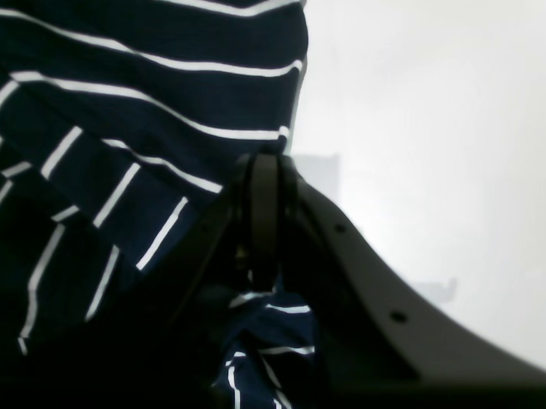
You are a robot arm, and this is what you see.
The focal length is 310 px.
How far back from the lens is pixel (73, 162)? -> Around 135 mm.
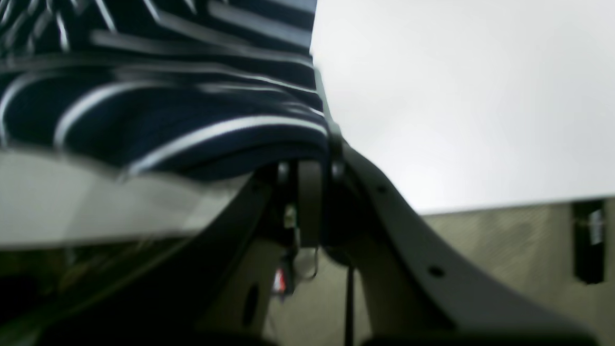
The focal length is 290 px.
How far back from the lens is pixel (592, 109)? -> Around 193 mm.
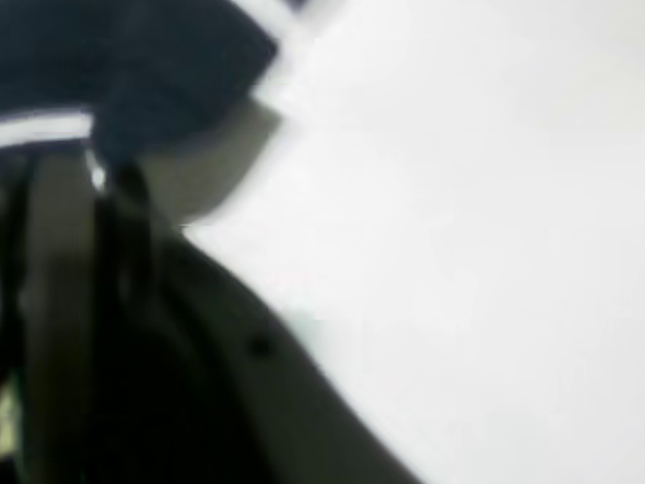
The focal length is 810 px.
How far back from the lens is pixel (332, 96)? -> Around 158 mm.
